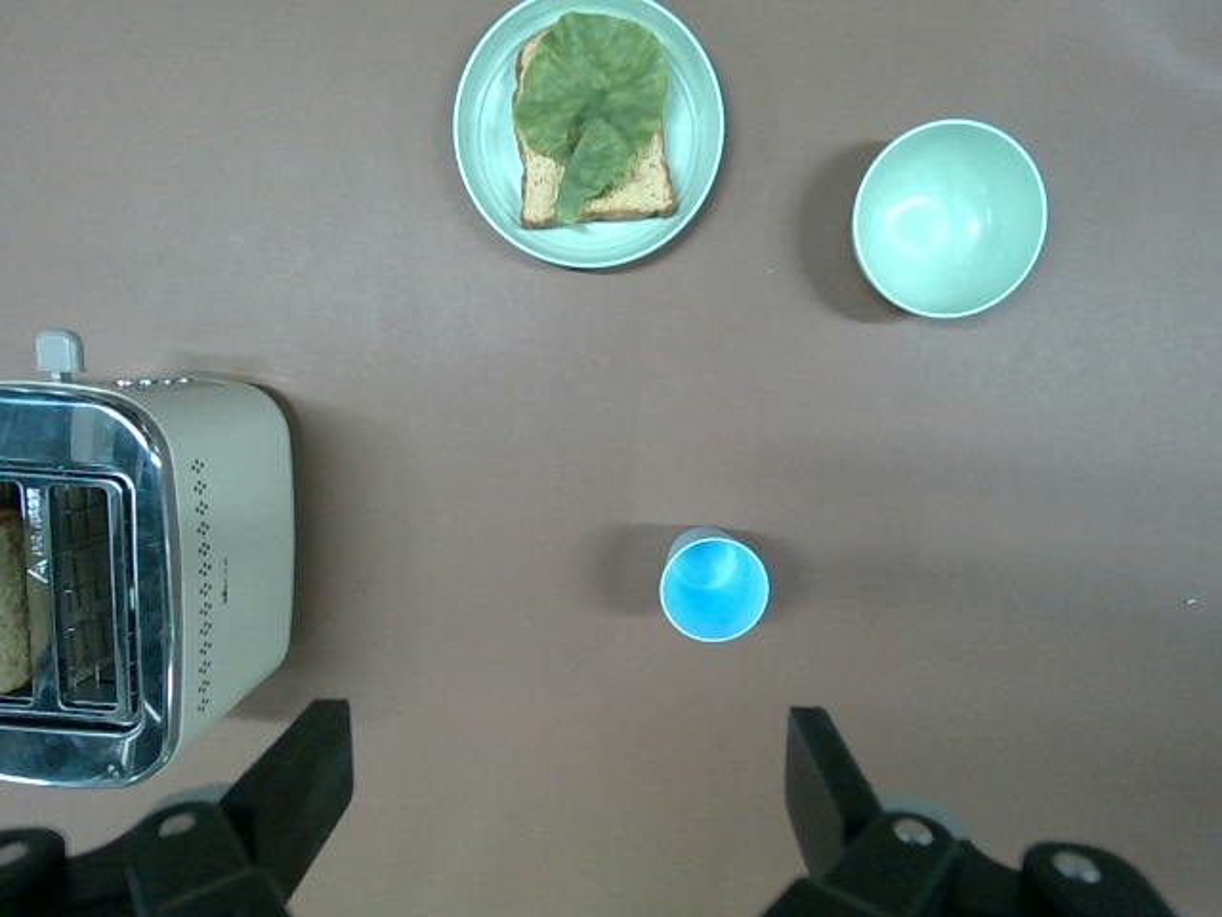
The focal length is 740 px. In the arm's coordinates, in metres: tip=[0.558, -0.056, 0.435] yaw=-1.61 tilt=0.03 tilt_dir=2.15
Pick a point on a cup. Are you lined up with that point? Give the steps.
Cup: at (715, 581)
Going straight down, the gripper lands at: (617, 487)
Gap right in the picture ≈ 0.077 m
Gap up in the picture ≈ -0.075 m
Picture right, in the arm's axes = (cos(yaw), sin(yaw)) = (cos(-1.61), sin(-1.61)) = (-0.039, -0.999)
Picture up, in the arm's axes = (-sin(yaw), cos(yaw)) = (0.999, -0.039)
Move = gap right · picture right + gap up · picture up = 0.077 · (-0.039, -0.999) + (-0.075) · (0.999, -0.039) = (-0.078, -0.074) m
New position = tip + move = (0.558, -0.056) + (-0.078, -0.074) = (0.480, -0.130) m
Distance to move = √((-0.078)² + (-0.074)²) = 0.108 m
Lined up (within 0.02 m)? 0.108 ≥ 0.02, so no
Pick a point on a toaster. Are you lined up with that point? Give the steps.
Toaster: at (146, 488)
Going straight down, the gripper lands at: (617, 487)
Gap right in the picture ≈ -0.274 m
Gap up in the picture ≈ 0.026 m
Picture right, in the arm's axes = (cos(yaw), sin(yaw)) = (cos(-1.61), sin(-1.61)) = (-0.039, -0.999)
Picture up, in the arm's axes = (-sin(yaw), cos(yaw)) = (0.999, -0.039)
Move = gap right · picture right + gap up · picture up = -0.274 · (-0.039, -0.999) + 0.026 · (0.999, -0.039) = (0.037, 0.273) m
New position = tip + move = (0.558, -0.056) + (0.037, 0.273) = (0.595, 0.217) m
Distance to move = √(0.037² + 0.273²) = 0.275 m
Lined up (within 0.02 m)? 0.275 ≥ 0.02, so no
